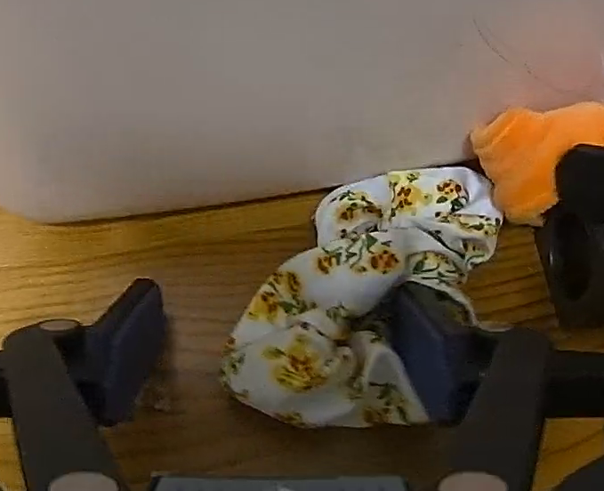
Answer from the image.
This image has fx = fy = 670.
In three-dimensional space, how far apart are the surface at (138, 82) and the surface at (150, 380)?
Around 7.1cm
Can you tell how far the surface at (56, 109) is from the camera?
Around 12.2cm
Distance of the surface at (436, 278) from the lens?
Around 14.2cm
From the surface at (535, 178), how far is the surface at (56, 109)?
Around 10.9cm
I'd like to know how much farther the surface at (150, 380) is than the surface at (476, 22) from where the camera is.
Around 2.7cm
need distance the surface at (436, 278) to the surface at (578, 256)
Around 4.4cm
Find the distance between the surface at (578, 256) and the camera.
Around 15.8cm
